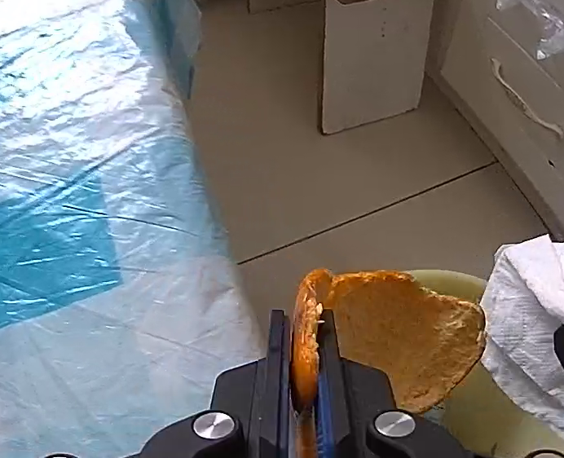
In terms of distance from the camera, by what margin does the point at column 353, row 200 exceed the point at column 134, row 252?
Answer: approx. 51.4 cm
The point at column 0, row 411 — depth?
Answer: approx. 13.4 cm
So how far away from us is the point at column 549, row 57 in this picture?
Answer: approx. 46.7 cm
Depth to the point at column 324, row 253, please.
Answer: approx. 63.6 cm
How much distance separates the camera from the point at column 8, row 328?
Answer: approx. 14.9 cm
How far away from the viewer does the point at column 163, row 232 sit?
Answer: approx. 16.6 cm
